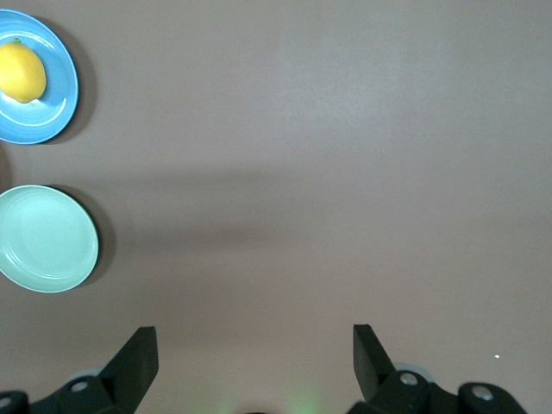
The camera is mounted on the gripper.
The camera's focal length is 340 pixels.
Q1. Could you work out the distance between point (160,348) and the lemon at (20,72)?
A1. Looks like 52.5 centimetres.

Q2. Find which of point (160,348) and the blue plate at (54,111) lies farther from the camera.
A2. point (160,348)

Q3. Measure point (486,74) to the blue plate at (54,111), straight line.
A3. About 70.5 centimetres apart.

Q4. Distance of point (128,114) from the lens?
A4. 55.3 centimetres, roughly.

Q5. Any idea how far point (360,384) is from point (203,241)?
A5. roughly 49.4 centimetres

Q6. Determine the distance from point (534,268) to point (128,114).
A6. I'd say 76.9 centimetres.

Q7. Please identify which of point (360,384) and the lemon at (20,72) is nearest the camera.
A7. I'd say point (360,384).

